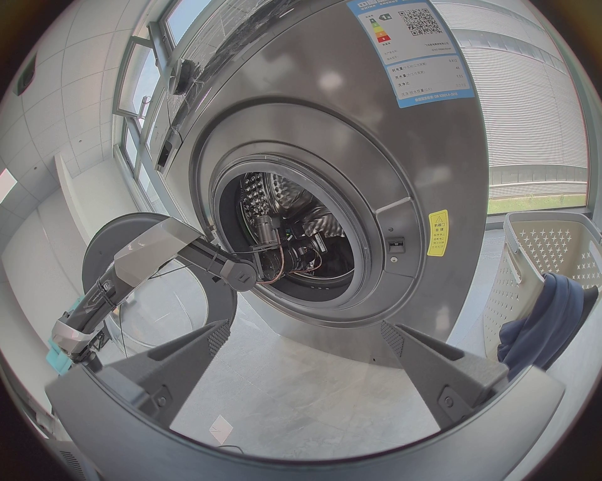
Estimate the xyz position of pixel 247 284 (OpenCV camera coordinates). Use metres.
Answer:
(-0.097, 0.081, 0.281)

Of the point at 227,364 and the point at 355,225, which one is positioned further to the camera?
the point at 227,364

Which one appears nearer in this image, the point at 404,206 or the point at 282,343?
the point at 404,206

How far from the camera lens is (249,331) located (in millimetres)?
734

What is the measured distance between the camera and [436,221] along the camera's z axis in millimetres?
129

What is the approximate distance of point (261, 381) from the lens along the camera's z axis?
48.6cm

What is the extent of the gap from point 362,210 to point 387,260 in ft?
0.24

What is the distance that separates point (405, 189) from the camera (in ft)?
0.43

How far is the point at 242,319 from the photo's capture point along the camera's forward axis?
32.44 inches

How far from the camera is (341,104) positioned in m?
0.11

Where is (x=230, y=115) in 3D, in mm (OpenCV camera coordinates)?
(-90, -160, 165)

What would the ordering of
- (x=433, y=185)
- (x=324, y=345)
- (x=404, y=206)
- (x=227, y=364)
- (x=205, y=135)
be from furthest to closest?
(x=227, y=364)
(x=324, y=345)
(x=205, y=135)
(x=404, y=206)
(x=433, y=185)

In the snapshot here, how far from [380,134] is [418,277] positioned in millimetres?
170

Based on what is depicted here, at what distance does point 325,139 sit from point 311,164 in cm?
3.4

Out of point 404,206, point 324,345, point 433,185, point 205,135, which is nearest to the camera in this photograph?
point 433,185

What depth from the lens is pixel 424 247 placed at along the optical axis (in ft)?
0.49

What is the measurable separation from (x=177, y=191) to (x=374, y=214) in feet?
1.46

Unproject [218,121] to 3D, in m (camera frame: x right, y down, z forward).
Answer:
(-0.114, -0.163, 0.178)

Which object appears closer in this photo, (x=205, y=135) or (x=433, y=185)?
(x=433, y=185)

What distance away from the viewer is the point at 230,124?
0.576 ft

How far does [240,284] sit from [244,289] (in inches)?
0.50

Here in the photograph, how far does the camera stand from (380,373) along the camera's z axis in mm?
379

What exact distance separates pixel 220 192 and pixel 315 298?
0.945ft
